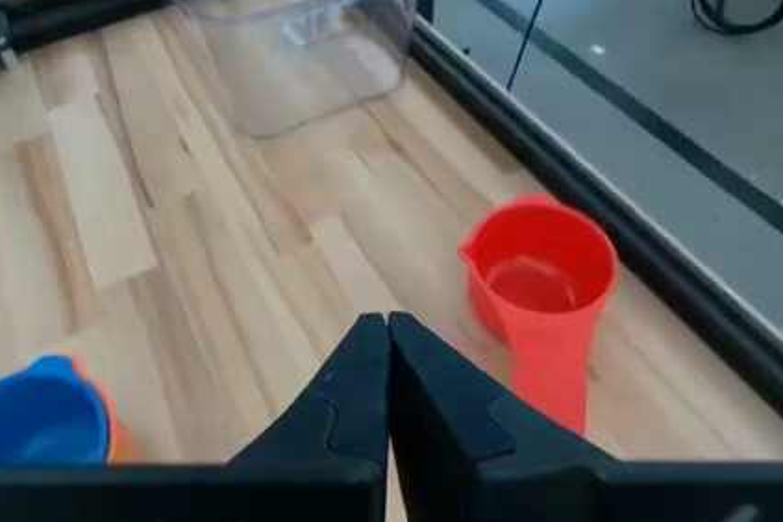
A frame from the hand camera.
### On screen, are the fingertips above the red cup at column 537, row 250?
nope

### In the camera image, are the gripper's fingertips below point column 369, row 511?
nope

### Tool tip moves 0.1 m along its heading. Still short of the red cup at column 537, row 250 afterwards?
yep

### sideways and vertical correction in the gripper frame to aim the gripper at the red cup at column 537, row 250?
0.108 m right, 0.078 m down

